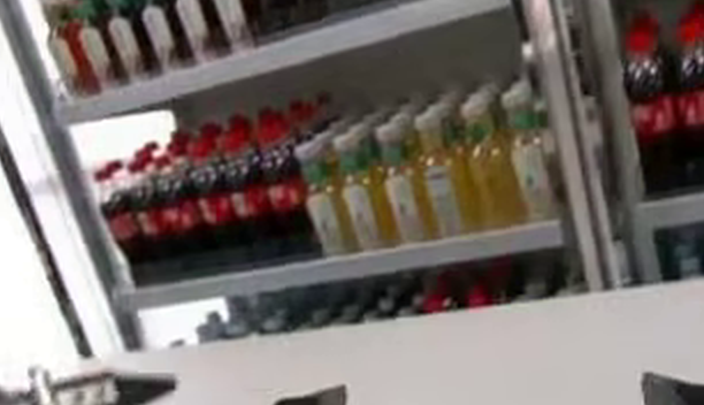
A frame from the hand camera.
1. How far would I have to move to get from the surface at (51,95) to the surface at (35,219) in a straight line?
Just about 98.2 centimetres.
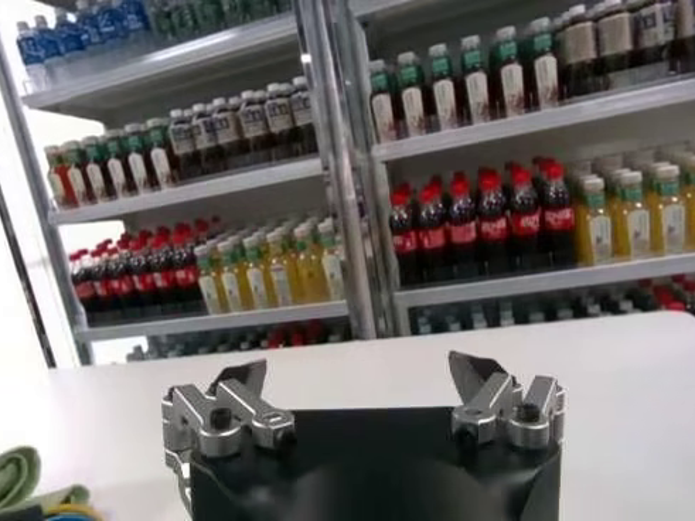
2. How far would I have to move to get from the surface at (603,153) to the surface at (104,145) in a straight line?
Just about 141.3 centimetres.
